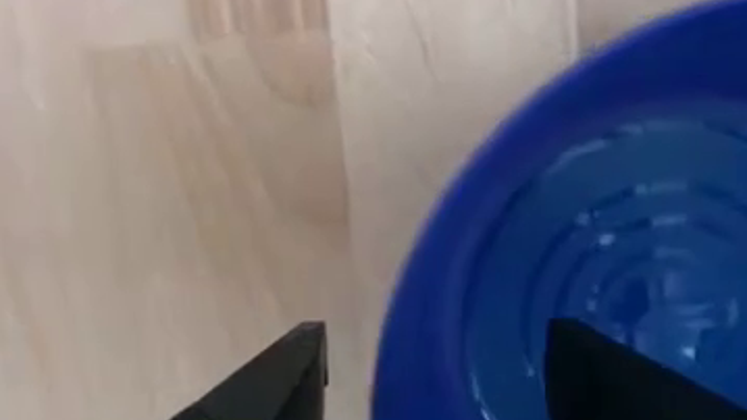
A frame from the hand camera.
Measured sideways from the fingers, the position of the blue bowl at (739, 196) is 6.0 cm to the right.
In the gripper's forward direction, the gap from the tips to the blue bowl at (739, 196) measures 2.5 cm.
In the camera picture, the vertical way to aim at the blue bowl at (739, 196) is up.
